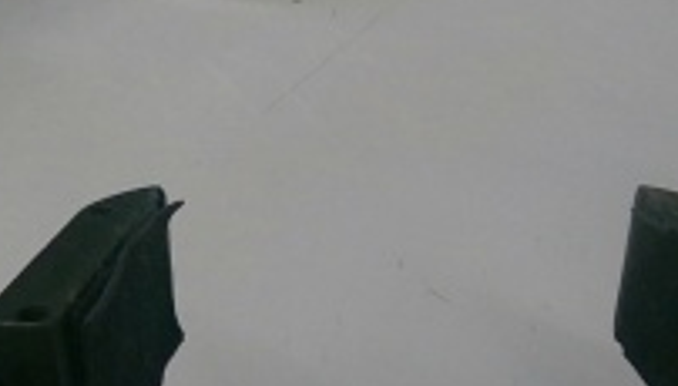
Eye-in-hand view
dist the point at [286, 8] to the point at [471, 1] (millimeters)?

~74 millimetres

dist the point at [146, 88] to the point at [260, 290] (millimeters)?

~117 millimetres

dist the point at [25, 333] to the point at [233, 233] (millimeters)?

~132 millimetres

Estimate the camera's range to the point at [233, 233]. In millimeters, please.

The camera is 198 millimetres from the point at [233, 233].

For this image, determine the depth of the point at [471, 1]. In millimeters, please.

About 284 millimetres.

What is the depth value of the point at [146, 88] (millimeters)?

The point at [146, 88] sits about 266 millimetres away.

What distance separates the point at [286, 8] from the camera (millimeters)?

Estimated at 301 millimetres.

